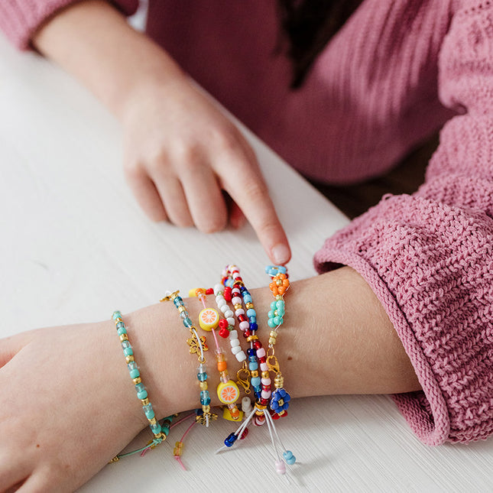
I'm curious how long the seed bead strand at <254, 342> is. Give it in centimeters.
Answer:
6.2 cm.
